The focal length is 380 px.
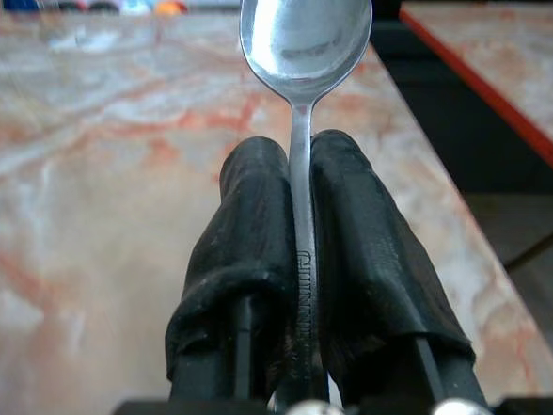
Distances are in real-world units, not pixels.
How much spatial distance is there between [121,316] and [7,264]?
0.084 m

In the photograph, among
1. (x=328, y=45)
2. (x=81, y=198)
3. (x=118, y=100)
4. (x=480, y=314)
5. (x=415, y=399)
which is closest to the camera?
(x=415, y=399)

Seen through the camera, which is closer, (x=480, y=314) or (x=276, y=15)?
(x=276, y=15)

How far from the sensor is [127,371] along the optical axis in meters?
0.172

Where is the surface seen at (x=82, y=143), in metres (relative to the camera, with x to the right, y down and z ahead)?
(-0.169, -0.056, 0.332)

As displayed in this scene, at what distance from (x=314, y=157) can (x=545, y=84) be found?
442 millimetres

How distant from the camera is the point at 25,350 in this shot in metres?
0.182

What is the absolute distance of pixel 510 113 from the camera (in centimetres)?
37.3

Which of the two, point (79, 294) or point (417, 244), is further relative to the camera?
point (79, 294)

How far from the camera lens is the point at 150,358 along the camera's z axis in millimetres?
177

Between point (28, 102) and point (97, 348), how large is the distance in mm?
336

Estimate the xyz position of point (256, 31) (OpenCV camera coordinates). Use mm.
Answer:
(-6, -54, 116)

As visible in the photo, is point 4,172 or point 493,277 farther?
point 4,172

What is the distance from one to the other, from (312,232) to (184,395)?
36 mm

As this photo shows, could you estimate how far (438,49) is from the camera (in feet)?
1.809

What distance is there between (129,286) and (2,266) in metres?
0.078

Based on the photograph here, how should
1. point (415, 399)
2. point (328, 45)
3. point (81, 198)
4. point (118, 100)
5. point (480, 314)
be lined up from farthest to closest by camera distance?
1. point (118, 100)
2. point (81, 198)
3. point (480, 314)
4. point (328, 45)
5. point (415, 399)

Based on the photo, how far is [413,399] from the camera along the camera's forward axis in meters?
0.064

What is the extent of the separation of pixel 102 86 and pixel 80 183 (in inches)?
8.11

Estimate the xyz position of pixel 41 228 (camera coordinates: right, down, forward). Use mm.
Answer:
(-151, 13, 246)

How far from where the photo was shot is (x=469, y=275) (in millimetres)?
216

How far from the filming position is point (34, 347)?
7.19 inches

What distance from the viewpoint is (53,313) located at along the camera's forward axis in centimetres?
19.7
